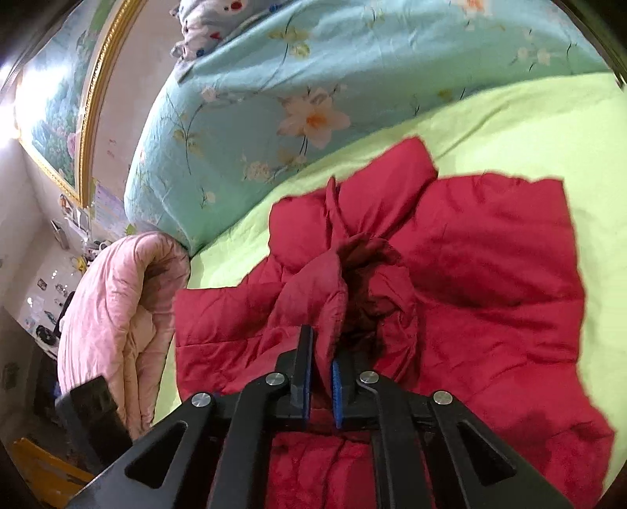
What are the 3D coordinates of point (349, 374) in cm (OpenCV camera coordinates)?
(1.1, 3.6, 7.6)

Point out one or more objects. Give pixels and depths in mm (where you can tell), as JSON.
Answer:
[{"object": "folded pink quilted garment", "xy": [117, 313], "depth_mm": 456}, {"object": "red quilted jacket", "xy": [489, 250], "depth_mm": 118}, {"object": "lime-green bedsheet", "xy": [509, 117]}, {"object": "turquoise floral quilt", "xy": [313, 58]}, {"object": "gold-framed landscape painting", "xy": [58, 109]}]

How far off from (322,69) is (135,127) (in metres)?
0.780

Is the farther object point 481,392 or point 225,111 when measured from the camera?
point 225,111

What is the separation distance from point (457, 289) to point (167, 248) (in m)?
0.729

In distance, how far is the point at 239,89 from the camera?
27.6 cm

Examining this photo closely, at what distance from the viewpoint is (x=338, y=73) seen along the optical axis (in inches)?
9.45

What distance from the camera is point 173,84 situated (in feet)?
0.913

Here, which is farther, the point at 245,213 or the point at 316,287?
the point at 245,213

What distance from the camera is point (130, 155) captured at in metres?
0.678

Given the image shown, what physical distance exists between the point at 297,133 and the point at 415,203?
22.9 centimetres

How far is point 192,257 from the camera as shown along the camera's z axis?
27.42 inches

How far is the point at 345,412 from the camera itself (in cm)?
6.3

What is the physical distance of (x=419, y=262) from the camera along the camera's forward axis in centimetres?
15.5

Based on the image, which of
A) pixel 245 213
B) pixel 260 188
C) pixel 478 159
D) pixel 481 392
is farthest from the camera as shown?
pixel 245 213

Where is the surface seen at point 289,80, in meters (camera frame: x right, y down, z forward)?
(-0.039, -0.259, 0.258)

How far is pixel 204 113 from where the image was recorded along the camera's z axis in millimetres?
313

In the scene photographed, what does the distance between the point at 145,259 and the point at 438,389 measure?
705 millimetres
